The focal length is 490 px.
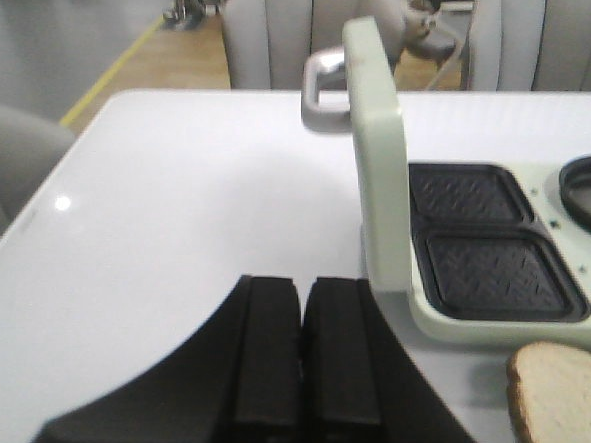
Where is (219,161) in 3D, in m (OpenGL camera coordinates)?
(-0.110, 0.087, -0.710)

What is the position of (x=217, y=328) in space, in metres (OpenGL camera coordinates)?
(-0.014, -0.020, -0.092)

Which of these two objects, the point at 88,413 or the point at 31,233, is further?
the point at 31,233

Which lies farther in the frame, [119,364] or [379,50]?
[119,364]

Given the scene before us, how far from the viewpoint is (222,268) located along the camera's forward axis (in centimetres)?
54.1

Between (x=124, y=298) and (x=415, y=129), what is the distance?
1.667 ft

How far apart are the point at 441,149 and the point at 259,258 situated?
1.136 feet

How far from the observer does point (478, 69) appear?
47.95 inches

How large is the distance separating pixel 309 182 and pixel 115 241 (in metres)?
0.257

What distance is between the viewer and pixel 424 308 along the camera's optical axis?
416 mm

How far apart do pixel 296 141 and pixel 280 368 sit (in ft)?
2.254

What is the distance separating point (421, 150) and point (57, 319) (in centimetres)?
52.3

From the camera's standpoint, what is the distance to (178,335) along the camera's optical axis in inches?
18.64

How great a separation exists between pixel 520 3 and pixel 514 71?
0.168 meters

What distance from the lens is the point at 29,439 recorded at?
0.397 meters

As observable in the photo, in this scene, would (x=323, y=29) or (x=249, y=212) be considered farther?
(x=323, y=29)

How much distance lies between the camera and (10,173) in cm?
71.7

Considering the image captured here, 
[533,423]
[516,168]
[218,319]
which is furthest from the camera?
[516,168]

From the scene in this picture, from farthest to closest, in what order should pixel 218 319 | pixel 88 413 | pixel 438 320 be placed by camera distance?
pixel 438 320
pixel 218 319
pixel 88 413

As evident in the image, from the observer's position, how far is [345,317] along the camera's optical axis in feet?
0.322

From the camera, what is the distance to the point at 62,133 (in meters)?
0.760

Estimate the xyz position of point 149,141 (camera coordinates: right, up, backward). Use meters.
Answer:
(-0.223, 0.123, -0.753)

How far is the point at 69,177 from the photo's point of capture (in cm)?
67.9
